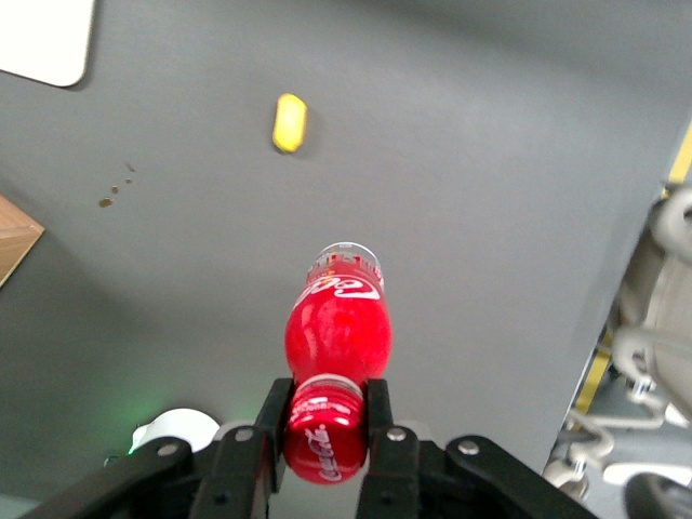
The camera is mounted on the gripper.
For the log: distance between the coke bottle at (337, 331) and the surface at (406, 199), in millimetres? about 560 millimeters
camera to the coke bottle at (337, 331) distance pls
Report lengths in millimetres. about 157 millimeters
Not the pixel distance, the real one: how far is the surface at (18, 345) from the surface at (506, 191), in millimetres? about 881 millimeters
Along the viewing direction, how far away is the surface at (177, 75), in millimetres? about 645 millimeters
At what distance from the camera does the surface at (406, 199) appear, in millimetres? about 694 millimeters
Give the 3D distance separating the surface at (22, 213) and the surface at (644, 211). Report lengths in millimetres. about 1044 millimeters
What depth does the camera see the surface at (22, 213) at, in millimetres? about 673 millimeters
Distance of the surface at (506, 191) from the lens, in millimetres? about 697 millimeters
